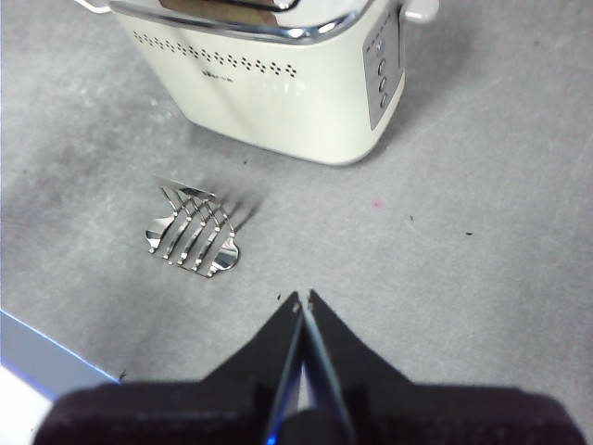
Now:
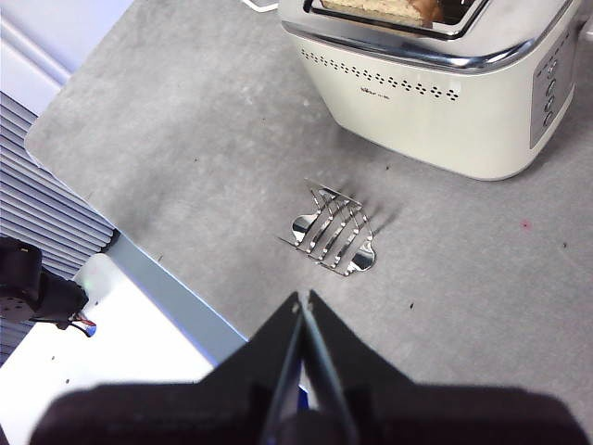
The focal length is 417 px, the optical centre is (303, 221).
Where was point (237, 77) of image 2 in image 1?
[73, 79]
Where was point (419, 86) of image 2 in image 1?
[258, 63]
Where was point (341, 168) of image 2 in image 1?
[197, 166]
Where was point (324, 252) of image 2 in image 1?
[183, 257]
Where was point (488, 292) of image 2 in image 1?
[350, 271]
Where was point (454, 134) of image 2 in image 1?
[301, 117]
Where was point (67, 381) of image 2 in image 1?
out of view
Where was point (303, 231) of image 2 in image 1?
[158, 237]
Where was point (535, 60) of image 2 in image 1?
[361, 33]
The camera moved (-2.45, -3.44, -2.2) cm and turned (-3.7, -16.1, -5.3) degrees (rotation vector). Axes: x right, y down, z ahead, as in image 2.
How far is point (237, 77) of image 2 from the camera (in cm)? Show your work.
Match in image 1: (73, 79)
Lens distortion: small
Without the rotation = (73, 79) rotated by (3.7, 16.1, 5.3) degrees = (218, 50)
Disparity in y = 50 - 77 = -27 px
Pixels from centre = 50 - 221 = -171 px
Depth = (focal length × move down - pixels from centre × move ahead) / disparity = (417 × (-3.44) - (-171) × (-2.2)) / (-27) = (-1434.48 - 376.2) / (-27) = -1810.68 / (-27) = 67.1 cm
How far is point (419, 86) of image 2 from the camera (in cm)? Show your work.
Match in image 1: (258, 63)
Lens distortion: small
Without the rotation = (258, 63) rotated by (3.7, 16.1, 5.3) degrees = (393, 31)
Disparity in y = 31 - 86 = -55 px
Pixels from centre = 31 - 221 = -190 px
Depth = (focal length × move down - pixels from centre × move ahead) / disparity = (417 × (-3.44) - (-190) × (-2.2)) / (-55) = (-1434.48 - 418) / (-55) = -1852.48 / (-55) = 33.7 cm
